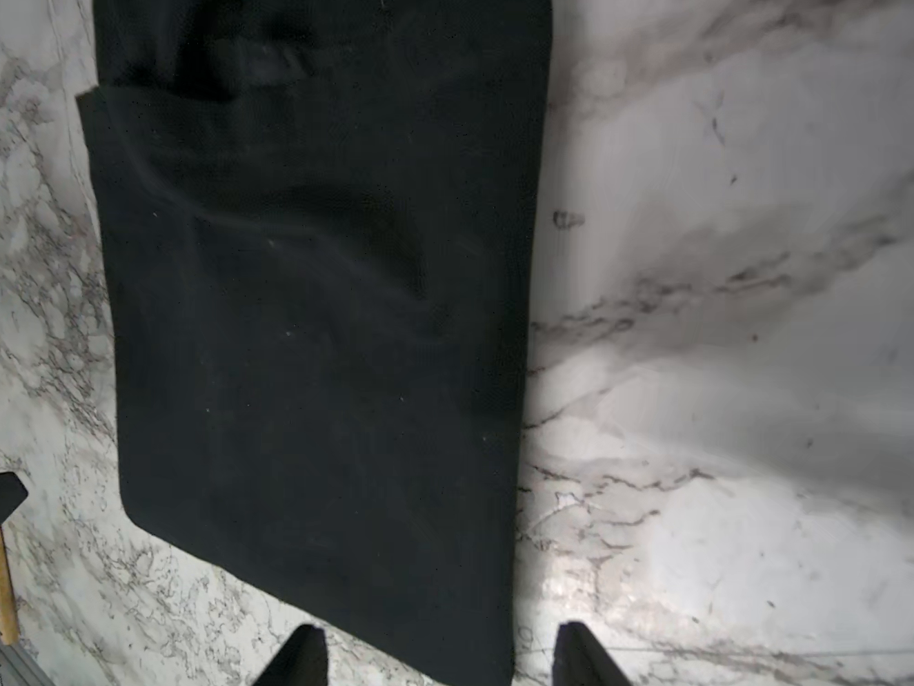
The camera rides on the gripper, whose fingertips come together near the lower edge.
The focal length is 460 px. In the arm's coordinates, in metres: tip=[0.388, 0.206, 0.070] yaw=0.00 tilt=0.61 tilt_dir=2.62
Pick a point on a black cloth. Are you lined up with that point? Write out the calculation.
Black cloth: at (315, 135)
Going straight down, the gripper lands at: (551, 531)
Offset right in the picture ≈ -0.079 m
Offset up in the picture ≈ 0.118 m
Picture right, in the arm's axes = (cos(yaw), sin(yaw)) = (cos(0.00), sin(0.00)) = (1.000, 0.000)
Picture up, in the arm's axes = (-sin(yaw), cos(yaw)) = (0.000, 1.000)
Move = offset right · picture right + offset up · picture up = -0.079 · (1.000, 0.000) + 0.118 · (0.000, 1.000) = (-0.079, 0.118) m
Target = tip + move = (0.388, 0.206) + (-0.079, 0.118) = (0.309, 0.324) m
Distance to move = √((-0.079)² + 0.118²) = 0.142 m
Lined up (within 0.02 m)? 0.142 ≥ 0.02, so no
